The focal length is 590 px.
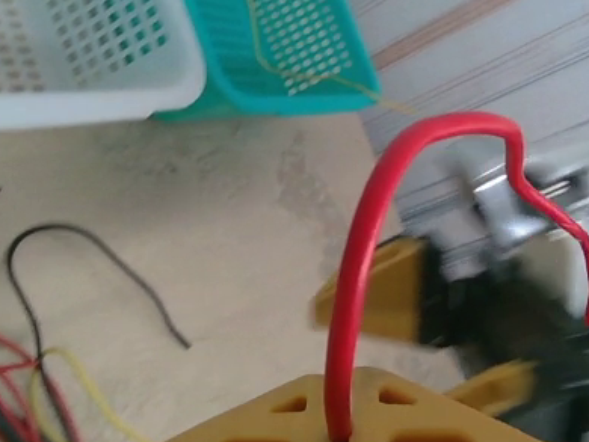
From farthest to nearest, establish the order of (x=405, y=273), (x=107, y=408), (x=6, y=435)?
(x=107, y=408)
(x=6, y=435)
(x=405, y=273)

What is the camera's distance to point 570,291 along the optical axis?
0.805ft

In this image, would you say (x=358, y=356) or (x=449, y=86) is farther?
(x=449, y=86)

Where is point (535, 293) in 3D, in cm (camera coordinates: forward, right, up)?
(24.9, 10.4, -3.1)

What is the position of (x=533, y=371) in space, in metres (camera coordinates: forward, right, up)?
(0.205, 0.085, -0.053)

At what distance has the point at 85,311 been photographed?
0.39 metres

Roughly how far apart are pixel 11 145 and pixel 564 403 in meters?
0.35

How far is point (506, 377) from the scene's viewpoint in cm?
20.8

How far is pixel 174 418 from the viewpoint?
1.367ft

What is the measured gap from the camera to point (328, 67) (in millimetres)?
618

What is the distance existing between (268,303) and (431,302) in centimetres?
24.0

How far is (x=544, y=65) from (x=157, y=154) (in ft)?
1.66

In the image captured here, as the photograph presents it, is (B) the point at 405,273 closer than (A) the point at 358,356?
Yes

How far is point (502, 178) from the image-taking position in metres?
0.23

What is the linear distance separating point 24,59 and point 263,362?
0.29 meters

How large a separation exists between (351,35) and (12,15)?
12.80 inches

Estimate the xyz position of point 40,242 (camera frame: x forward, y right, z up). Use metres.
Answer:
(0.381, -0.159, -0.013)

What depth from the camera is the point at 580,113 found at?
2.308 feet

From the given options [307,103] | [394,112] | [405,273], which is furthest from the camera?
[394,112]

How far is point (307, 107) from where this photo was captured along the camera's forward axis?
48.0 centimetres

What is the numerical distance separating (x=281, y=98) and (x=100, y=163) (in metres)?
0.14

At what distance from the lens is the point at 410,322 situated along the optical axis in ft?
1.02

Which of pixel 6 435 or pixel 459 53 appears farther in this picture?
pixel 459 53
